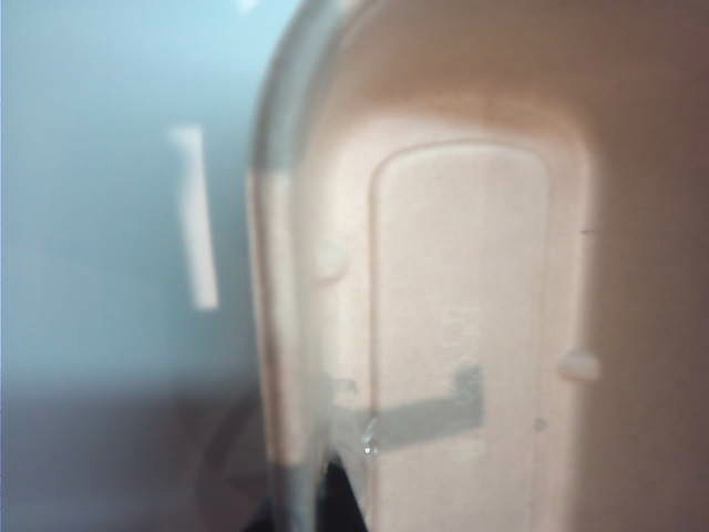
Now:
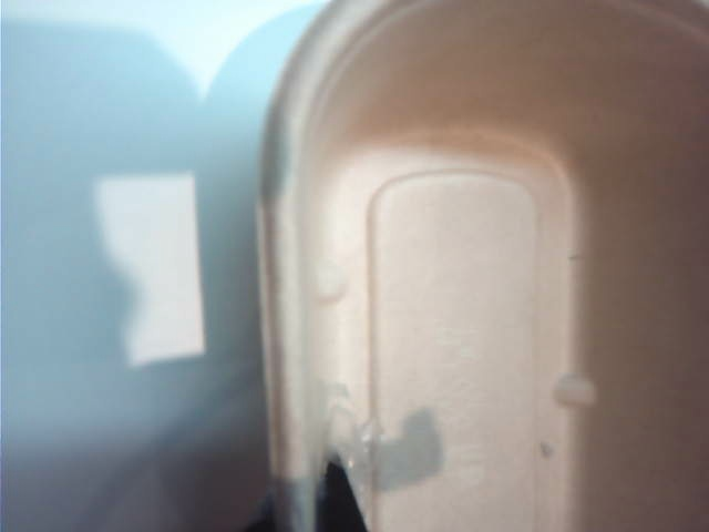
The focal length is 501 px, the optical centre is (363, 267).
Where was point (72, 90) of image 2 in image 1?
out of view
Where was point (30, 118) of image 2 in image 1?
out of view
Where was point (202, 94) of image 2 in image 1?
out of view
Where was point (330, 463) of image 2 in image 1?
on the gripper
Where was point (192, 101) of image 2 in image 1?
out of view
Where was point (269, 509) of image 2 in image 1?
on the gripper
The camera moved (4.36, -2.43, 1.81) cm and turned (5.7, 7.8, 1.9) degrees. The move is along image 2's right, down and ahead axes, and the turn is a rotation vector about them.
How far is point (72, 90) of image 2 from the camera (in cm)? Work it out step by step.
Same point in image 1: out of view, so can't triangulate
Depth ~ 10.4 cm
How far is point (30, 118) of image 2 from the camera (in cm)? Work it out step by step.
Same point in image 1: out of view, so can't triangulate
Depth ~ 10.2 cm
